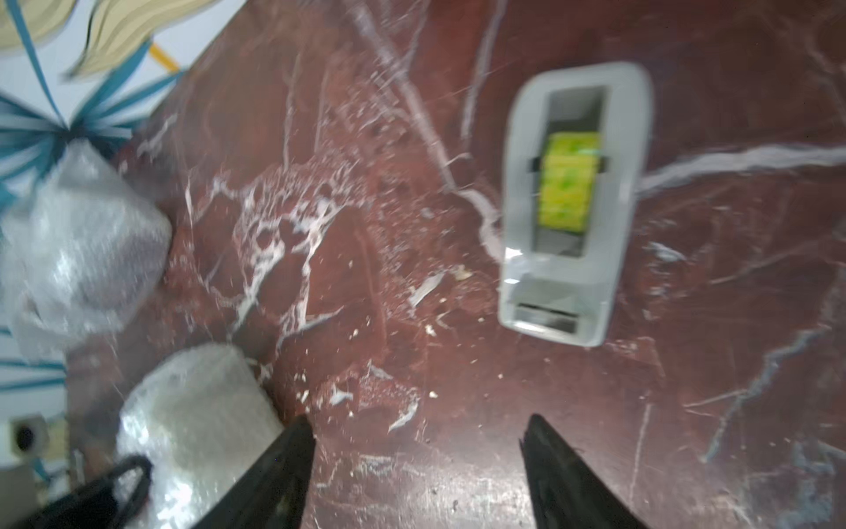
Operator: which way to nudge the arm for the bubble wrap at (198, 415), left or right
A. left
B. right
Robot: A
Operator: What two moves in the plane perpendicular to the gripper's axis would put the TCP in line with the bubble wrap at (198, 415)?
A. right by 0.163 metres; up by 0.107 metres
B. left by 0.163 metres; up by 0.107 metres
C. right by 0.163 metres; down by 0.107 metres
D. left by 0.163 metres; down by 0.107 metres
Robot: D
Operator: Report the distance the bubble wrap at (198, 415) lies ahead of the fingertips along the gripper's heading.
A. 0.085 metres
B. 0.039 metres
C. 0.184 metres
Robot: A
